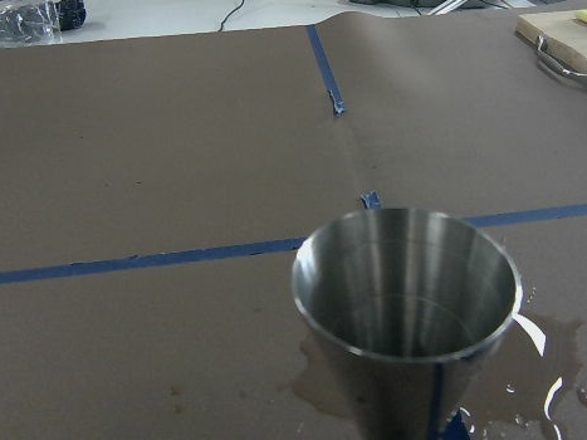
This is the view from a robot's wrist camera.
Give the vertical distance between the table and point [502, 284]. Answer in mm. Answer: 113 mm
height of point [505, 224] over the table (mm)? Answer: 0 mm
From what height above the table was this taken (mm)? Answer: 202 mm
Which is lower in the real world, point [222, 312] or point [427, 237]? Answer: point [222, 312]
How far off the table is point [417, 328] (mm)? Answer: 90 mm
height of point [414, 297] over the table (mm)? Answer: 98 mm
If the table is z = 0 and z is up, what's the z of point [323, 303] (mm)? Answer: 104 mm
